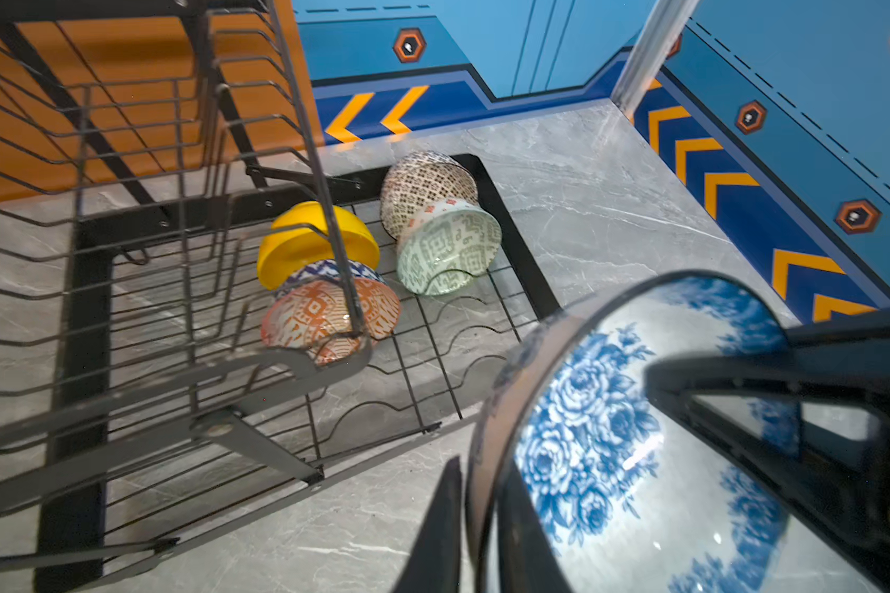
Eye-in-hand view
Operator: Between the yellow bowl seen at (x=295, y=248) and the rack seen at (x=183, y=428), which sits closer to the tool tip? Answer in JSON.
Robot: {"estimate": "rack"}
